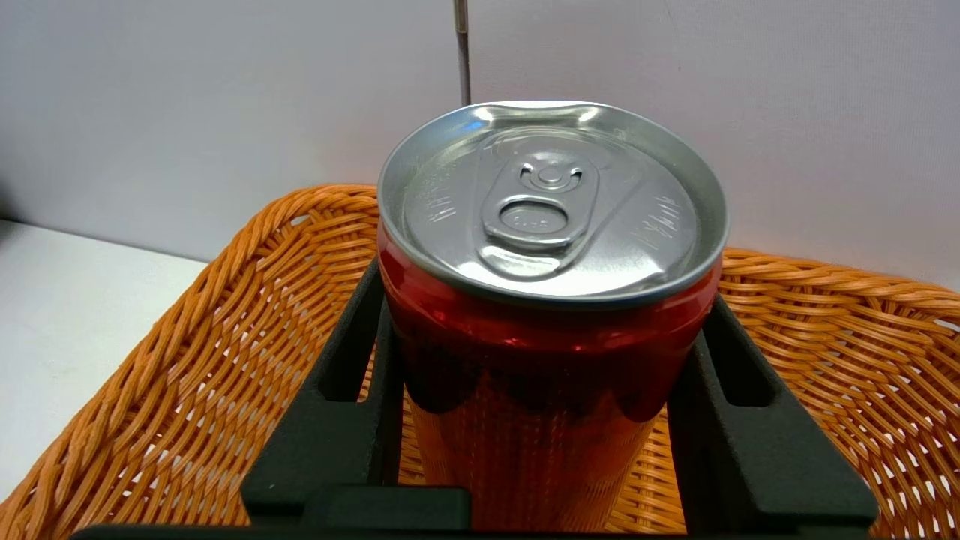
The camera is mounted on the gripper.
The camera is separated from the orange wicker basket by 16.8 cm.
